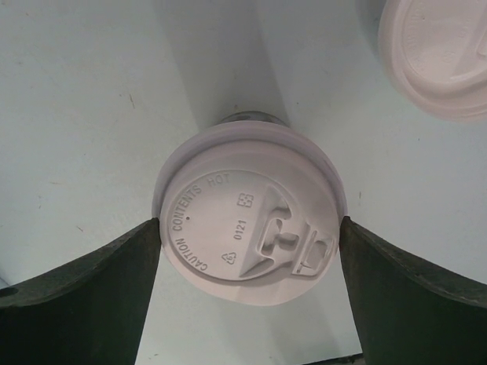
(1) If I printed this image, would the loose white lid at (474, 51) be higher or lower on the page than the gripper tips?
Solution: higher
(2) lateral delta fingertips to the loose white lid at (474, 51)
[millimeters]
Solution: 125 mm to the right
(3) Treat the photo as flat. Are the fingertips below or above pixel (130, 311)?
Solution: above
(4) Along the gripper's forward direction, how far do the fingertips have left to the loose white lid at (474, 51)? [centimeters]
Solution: 9.6 cm
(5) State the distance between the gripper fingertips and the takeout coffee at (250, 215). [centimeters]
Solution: 0.9 cm
